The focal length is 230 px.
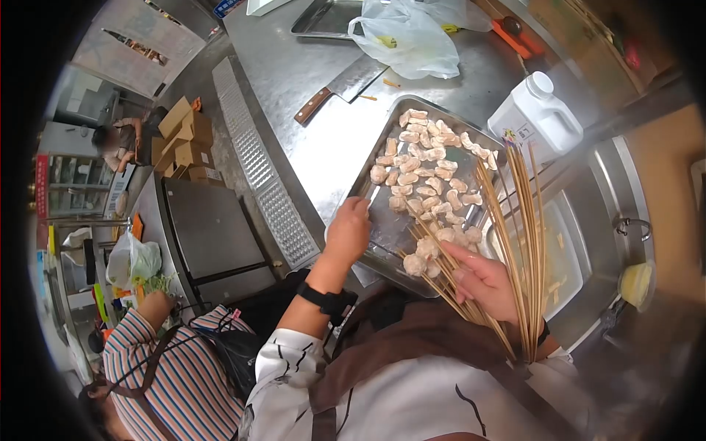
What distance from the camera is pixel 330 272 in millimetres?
352

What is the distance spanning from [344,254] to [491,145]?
16.47 inches

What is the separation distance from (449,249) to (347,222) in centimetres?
18.2

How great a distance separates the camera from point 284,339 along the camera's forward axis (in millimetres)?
293

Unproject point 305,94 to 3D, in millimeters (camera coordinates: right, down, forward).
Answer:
(-190, -349, 528)

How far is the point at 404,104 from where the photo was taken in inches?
18.87

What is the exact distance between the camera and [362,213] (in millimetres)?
416

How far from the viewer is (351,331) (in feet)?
1.464

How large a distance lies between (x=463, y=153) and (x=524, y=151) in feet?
0.487

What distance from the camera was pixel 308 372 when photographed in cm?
27.6

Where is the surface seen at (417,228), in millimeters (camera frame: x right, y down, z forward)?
(95, 14, 505)

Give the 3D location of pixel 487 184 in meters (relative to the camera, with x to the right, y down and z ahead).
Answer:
(0.129, -0.044, 0.235)

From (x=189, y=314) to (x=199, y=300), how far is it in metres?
0.105

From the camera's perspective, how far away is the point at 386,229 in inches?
20.70

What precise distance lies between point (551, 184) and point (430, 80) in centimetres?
43.4

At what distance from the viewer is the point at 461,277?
26.8 centimetres

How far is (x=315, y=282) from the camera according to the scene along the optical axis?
347mm

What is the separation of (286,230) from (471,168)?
131.7 centimetres
